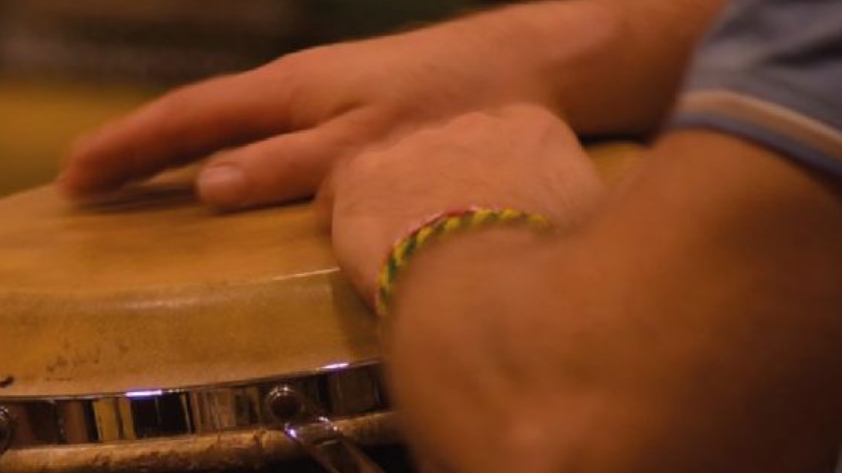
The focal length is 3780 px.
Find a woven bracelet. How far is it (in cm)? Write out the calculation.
Location: (444, 231)
Opposite edges: (376, 273), (532, 211)
Apparent span = sqrt((532 - 376)^2 + (273 - 211)^2) = 168 px
Real span ≈ 5.5 cm
Distance = focal length * real span / apparent span = 3780 * 5.5 / 168 = 123.8 cm
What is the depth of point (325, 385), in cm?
128.9
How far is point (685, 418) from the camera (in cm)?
109.3
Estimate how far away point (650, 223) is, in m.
1.089
